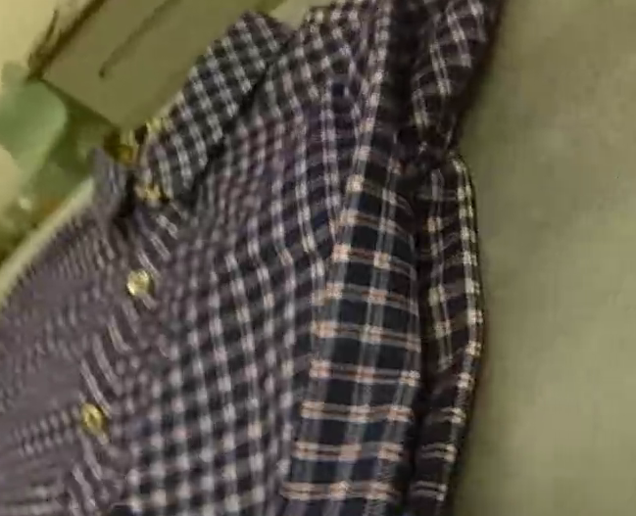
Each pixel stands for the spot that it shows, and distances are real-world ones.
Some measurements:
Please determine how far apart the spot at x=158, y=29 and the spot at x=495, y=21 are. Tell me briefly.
roughly 1.243 m
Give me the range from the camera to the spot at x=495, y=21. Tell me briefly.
That's 0.281 m.
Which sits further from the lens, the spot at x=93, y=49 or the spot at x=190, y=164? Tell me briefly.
The spot at x=93, y=49 is deeper.
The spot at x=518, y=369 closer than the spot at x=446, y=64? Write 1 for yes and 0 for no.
1
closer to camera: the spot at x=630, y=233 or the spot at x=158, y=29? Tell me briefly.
That's the spot at x=630, y=233.
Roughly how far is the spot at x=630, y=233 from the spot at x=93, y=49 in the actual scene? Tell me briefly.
The distance is about 1.446 m.
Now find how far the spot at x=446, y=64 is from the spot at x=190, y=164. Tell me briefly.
Somewhere around 0.147 m.
